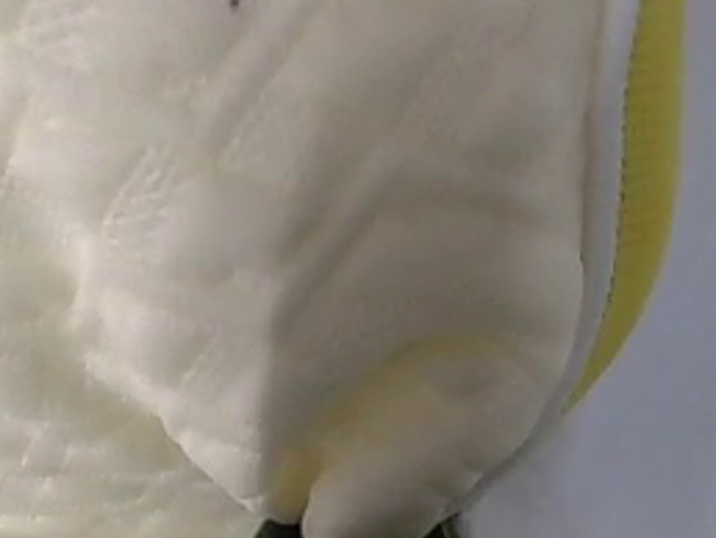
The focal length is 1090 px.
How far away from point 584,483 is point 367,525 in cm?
6.2

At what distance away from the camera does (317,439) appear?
0.376ft

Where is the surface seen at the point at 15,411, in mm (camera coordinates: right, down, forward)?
(-38, 16, 121)

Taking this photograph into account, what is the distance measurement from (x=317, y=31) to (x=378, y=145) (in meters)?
0.012

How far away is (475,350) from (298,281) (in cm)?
2.1

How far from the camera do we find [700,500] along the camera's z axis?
0.517ft

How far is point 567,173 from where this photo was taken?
113 millimetres

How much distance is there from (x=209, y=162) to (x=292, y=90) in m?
0.011

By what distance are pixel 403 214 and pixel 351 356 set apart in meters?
0.016

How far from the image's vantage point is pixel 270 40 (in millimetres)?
109

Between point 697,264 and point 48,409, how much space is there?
0.288ft

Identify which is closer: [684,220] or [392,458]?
[392,458]

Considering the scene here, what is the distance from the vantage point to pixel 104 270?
116 millimetres

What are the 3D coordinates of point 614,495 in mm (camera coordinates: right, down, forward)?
(39, 34, 162)

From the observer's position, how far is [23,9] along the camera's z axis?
111 millimetres

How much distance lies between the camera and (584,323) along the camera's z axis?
0.119 m

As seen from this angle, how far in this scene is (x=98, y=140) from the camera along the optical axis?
0.113 meters

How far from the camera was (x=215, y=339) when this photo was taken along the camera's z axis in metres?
0.114

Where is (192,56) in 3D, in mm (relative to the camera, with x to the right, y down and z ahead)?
(-16, -21, 110)

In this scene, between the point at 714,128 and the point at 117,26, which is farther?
the point at 714,128

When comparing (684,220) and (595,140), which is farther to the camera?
(684,220)
